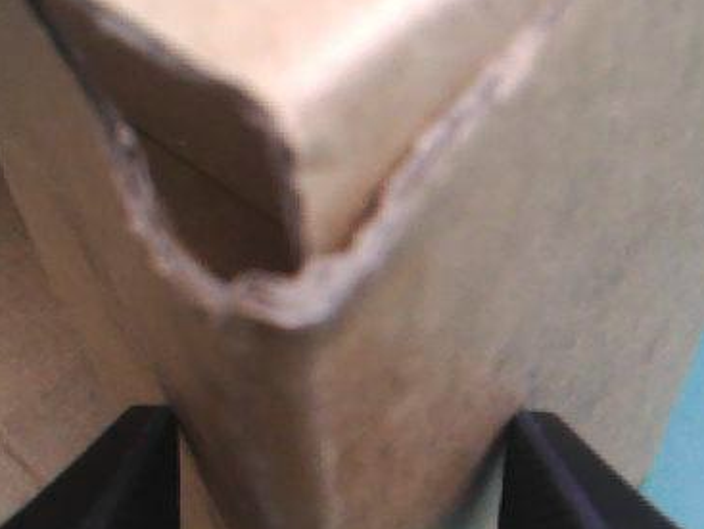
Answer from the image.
Operator: distance camera the spot at (x=630, y=275)
(1) 80 mm (2) 204 mm (3) 127 mm (4) 50 mm
Robot: 3
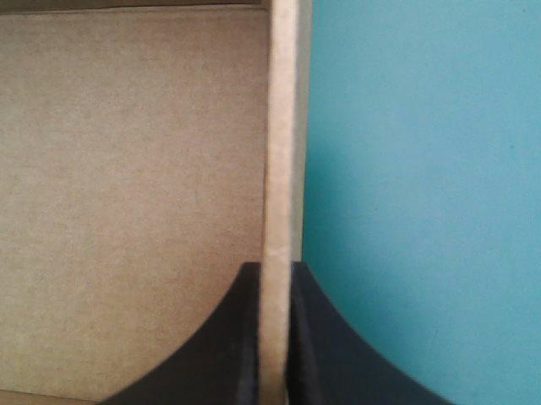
Operator: distance camera the spot at (x=37, y=126)
(1) 176 mm (2) 372 mm
Robot: 1
